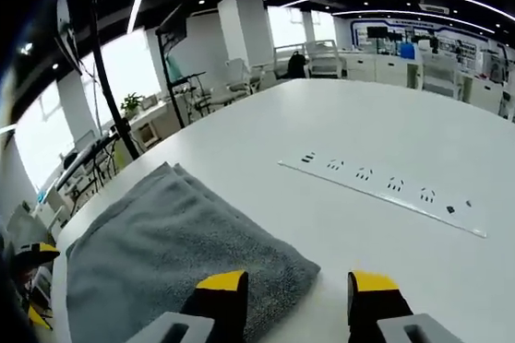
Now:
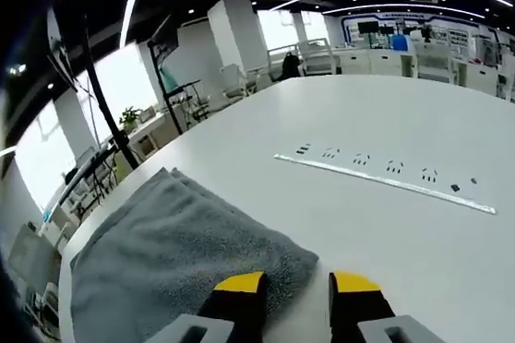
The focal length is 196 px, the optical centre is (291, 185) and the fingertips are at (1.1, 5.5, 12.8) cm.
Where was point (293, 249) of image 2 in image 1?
[298, 259]
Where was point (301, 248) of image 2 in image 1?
[305, 259]
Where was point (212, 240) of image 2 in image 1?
[218, 244]
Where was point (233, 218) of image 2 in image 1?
[238, 223]
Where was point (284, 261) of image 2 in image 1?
[290, 270]
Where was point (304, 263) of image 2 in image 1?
[308, 273]
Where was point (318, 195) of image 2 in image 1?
[321, 207]
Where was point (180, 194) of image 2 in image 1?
[183, 193]
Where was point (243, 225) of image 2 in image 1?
[248, 231]
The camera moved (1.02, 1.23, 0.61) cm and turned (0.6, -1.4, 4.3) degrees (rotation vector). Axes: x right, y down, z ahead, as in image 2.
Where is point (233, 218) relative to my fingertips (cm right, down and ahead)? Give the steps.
Same point in image 1: (238, 223)
Lens distortion: too large to triangulate
Depth: about 18.7 cm
Right of the camera: about -5.8 cm
Down from the camera: about 3.2 cm
Offset = (right, down, depth) - fingertips = (-5.8, 3.2, 18.7) - (1.1, 5.5, 12.8) = (-6.9, -2.3, 5.9) cm
Is that point where the fingertips would close? no
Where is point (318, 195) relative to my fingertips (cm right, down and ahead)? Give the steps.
Same point in image 1: (321, 207)
Lens distortion: small
Corrected for the turn = (321, 207) rotated by (-0.6, 1.4, -4.3) degrees = (328, 207)
Shift in y = 207 - 195 = 12 px
Pixels from centre = 207 - 185 = 22 px
Depth = (focal length * move down - pixels from centre * move ahead) / shift = (196 * 1.23 - 22 * 0.61) / 12 = (241.08 - 13.42) / 12 = 227.66 / 12 = 19.0 cm
Right of the camera = (x - centre x) * depth / focal length = (318 - 291) * 19.0 / 196 = 2.6 cm
Down from the camera = (y - centre y) * depth / focal length = (195 - 185) * 19.0 / 196 = 1.0 cm
Offset = (right, down, depth) - fingertips = (2.6, 1.0, 19.0) - (1.1, 5.5, 12.8) = (1.5, -4.5, 6.2) cm
Is that point where the fingertips would close? no
